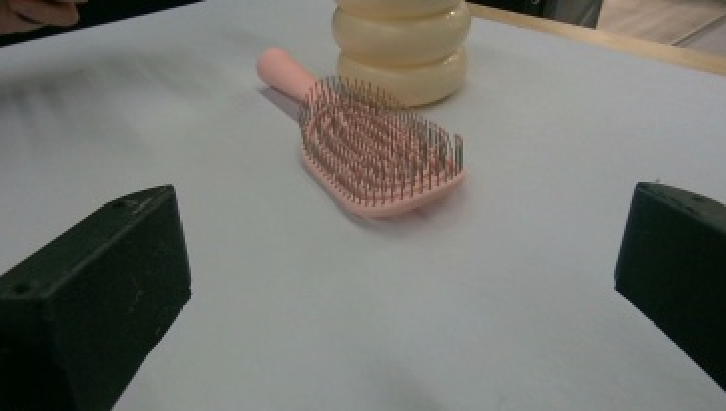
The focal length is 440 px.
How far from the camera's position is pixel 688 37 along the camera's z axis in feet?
7.087

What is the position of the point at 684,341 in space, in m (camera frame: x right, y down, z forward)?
(0.057, 0.024, 0.075)

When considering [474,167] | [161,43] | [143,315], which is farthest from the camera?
[161,43]

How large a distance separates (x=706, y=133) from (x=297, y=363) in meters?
0.284

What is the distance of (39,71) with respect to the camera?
44.2 centimetres

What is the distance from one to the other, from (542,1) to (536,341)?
1669mm

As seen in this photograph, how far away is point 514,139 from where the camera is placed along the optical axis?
28.4cm

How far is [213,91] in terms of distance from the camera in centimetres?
37.5

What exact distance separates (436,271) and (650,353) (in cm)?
8.8

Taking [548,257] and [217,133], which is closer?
[548,257]

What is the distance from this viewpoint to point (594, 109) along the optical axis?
307 mm

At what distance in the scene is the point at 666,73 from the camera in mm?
342

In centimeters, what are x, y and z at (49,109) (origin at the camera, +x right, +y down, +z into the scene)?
(-26.5, -8.1, 37.1)

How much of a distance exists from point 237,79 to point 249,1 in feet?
0.906

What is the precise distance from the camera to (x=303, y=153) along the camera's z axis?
28.2 centimetres

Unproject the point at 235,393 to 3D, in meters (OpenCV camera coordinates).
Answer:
(-0.047, 0.070, 0.162)

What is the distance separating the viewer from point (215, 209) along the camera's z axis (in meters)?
0.251

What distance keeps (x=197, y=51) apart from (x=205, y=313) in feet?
1.159

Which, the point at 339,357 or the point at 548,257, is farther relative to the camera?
the point at 548,257

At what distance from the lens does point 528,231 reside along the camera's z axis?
8.51 inches

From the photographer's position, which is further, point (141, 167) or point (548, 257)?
point (141, 167)

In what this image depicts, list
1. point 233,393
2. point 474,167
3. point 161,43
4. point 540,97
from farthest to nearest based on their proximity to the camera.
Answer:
1. point 161,43
2. point 540,97
3. point 474,167
4. point 233,393

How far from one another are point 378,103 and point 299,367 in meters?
0.208
